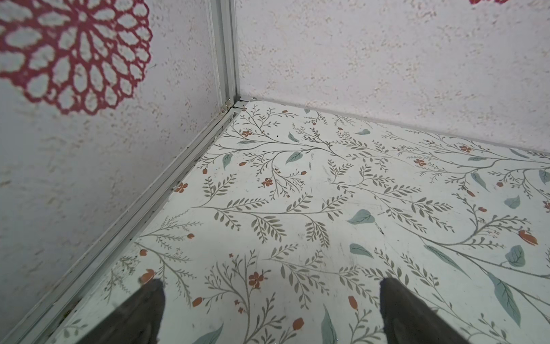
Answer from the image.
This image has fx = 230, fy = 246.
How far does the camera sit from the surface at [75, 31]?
approximately 0.205 metres
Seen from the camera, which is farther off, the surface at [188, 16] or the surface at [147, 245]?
the surface at [188, 16]
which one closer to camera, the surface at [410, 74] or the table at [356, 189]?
the table at [356, 189]
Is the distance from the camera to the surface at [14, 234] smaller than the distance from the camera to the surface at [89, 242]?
yes
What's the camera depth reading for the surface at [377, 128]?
approximately 0.389 metres
